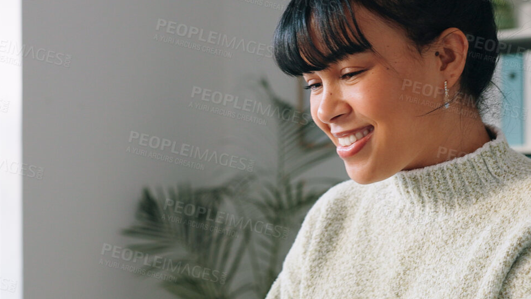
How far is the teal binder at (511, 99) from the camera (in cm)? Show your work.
Opposite edges: (511, 53), (511, 145)
Physical size ~ 30.0 cm
Size in the image = 145 - 53 = 92 px
Focal length ~ 810 px
Depth = focal length * physical size / size in the image = 810 * 30.0 / 92 = 264.1 cm
